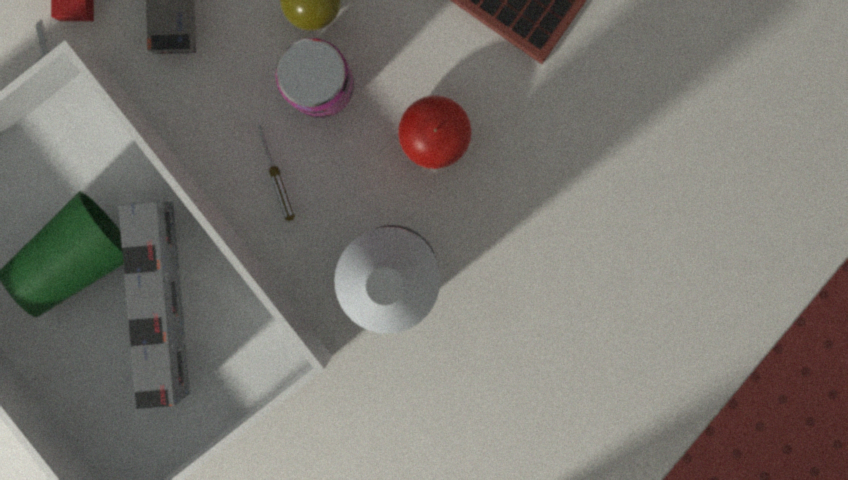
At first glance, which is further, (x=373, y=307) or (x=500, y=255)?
(x=500, y=255)

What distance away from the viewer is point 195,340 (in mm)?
1451

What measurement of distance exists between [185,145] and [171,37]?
0.360ft

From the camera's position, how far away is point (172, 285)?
140.3 centimetres

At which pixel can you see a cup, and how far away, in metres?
[63, 257], 1.372 metres

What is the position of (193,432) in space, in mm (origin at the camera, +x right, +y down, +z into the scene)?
(-229, 191, 1453)

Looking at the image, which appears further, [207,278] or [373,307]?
[207,278]

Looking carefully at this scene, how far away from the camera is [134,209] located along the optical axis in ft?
4.46

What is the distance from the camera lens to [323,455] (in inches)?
57.34

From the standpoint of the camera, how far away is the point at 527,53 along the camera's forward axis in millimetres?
1437

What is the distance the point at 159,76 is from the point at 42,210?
17.6 centimetres

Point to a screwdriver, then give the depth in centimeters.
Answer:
[279, 185], 143.9 centimeters

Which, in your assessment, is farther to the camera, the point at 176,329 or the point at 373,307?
the point at 176,329

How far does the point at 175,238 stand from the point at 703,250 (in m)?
0.52

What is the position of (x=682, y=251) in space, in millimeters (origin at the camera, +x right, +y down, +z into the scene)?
(256, 11, 1452)

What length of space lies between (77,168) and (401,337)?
36.1 cm

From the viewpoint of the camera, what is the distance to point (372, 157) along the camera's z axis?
1.45m

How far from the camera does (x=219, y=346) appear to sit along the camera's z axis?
4.760 feet

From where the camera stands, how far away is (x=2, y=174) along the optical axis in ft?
4.75
